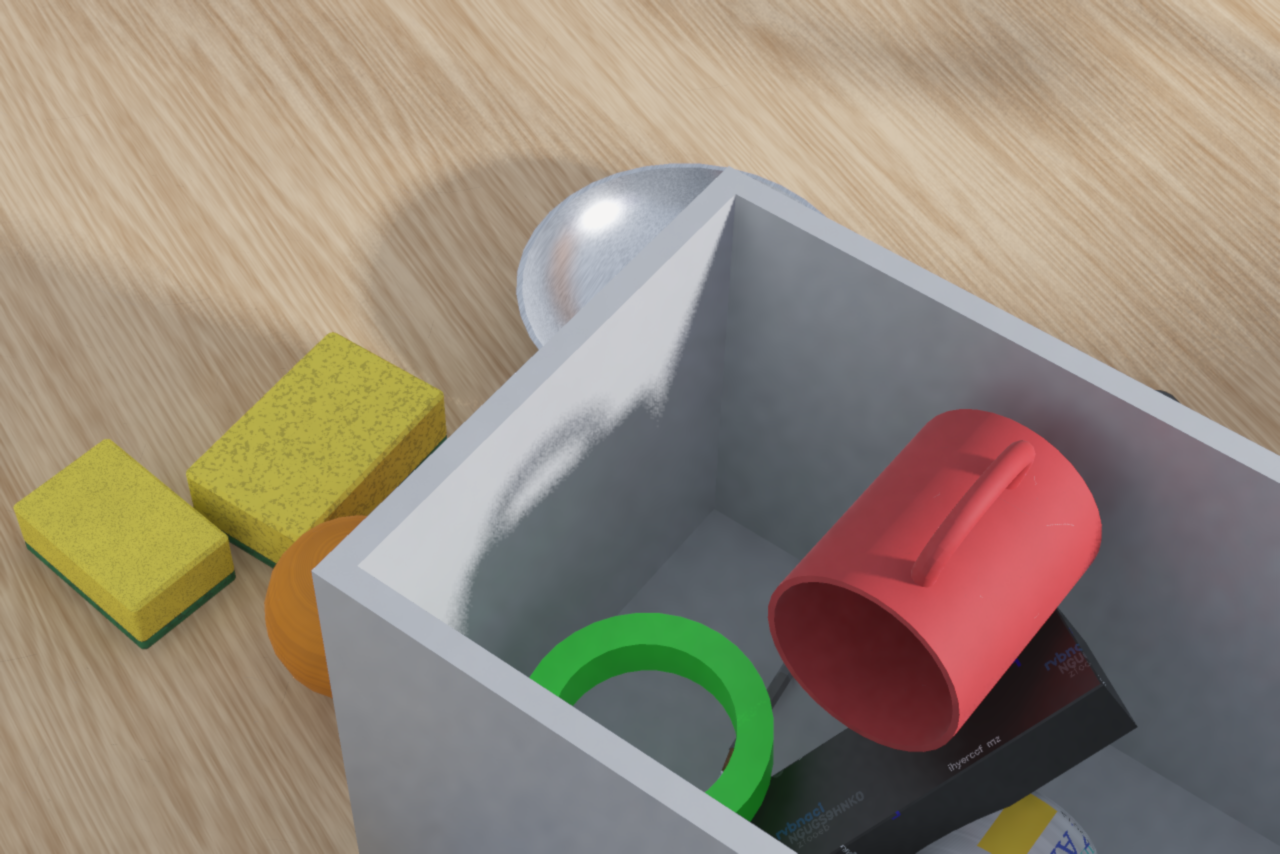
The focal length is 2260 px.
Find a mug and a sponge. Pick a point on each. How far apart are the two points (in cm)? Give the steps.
Mug: at (936, 579), depth ≈ 82.1 cm
Sponge: at (126, 543), depth ≈ 104.7 cm
Difference across the image ≈ 34.5 cm
Depth difference = 104.7 − 82.1 = 22.6 cm
Total distance = √(difference across the image² + depth difference²) = √(34.5² + 22.6²) = 41.2 cm
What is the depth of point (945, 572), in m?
0.829
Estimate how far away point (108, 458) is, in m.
1.078
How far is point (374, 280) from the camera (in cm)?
119.9
